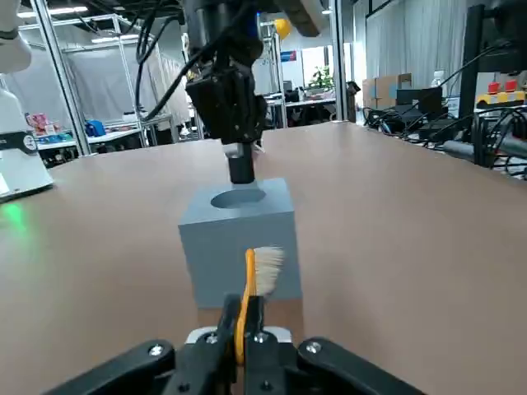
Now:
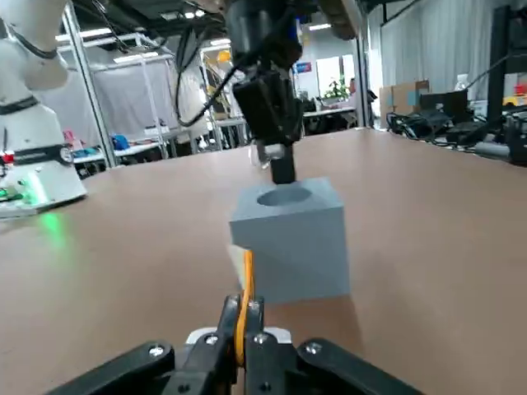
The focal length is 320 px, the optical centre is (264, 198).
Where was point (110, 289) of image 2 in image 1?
[63, 288]
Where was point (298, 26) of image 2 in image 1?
[259, 22]
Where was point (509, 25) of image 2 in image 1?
[482, 24]
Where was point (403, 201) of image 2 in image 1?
[368, 199]
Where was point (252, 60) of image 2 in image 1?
[208, 55]
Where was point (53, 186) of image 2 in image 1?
[15, 175]
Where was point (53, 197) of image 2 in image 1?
[17, 187]
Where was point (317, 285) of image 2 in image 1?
hidden
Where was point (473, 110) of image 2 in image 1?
[447, 107]
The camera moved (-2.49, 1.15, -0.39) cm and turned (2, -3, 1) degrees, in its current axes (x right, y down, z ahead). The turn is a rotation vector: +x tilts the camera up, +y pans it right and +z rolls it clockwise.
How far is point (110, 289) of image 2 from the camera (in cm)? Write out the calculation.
In image 1: (63, 288)
Lens distortion: small
Corrected for the turn = (63, 288) rotated by (-2, 3, -1) degrees = (85, 301)
Disparity in x = 85 - 110 = -25 px
Pixels from centre = 85 - 264 = -179 px
Depth = (focal length · move right - pixels from centre · move ahead) / disparity = (320 · (-2.49) - (-179) · (-0.39)) / (-25) = (-796.8 - 69.81) / (-25) = -866.61 / (-25) = 34.7 cm
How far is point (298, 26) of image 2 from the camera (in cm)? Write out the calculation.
In image 1: (259, 22)
Lens distortion: small
Corrected for the turn = (259, 22) rotated by (-2, 3, -1) degrees = (273, 36)
Disparity in x = 273 - 298 = -25 px
Pixels from centre = 273 - 264 = 9 px
Depth = (focal length · move right - pixels from centre · move ahead) / disparity = (320 · (-2.49) - 9 · (-0.39)) / (-25) = (-796.8 - (-3.51)) / (-25) = -793.29 / (-25) = 31.7 cm
